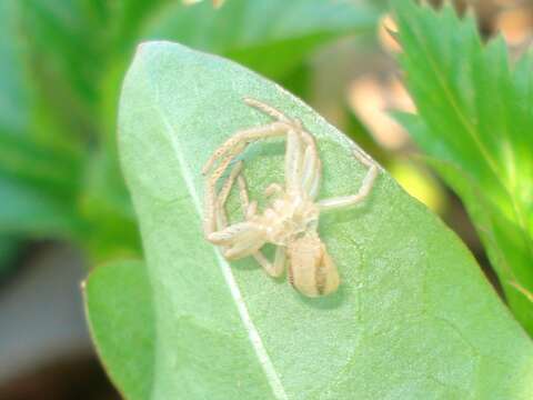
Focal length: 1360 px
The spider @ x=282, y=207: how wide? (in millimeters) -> In reality, the spider @ x=282, y=207 is 12 mm wide.
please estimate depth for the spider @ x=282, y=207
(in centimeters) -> The spider @ x=282, y=207 appears at a camera distance of 9.9 cm.
